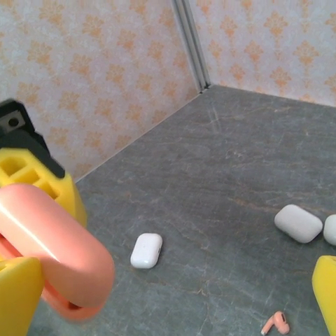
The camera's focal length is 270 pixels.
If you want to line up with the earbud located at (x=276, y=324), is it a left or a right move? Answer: right
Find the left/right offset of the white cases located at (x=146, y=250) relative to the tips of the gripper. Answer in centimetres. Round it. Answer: left 5 centimetres
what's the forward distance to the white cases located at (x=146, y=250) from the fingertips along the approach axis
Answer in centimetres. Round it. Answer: 26 centimetres
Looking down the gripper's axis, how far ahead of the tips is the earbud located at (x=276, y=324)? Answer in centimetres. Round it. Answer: 13 centimetres
